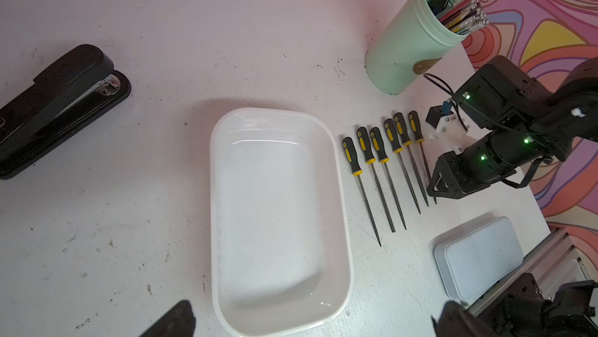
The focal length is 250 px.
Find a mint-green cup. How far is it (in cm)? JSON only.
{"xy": [413, 43], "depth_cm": 41.2}
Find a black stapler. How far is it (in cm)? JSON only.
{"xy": [80, 87], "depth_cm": 27.2}
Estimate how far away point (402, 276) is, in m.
0.416
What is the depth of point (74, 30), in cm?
32.7
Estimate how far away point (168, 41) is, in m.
0.371
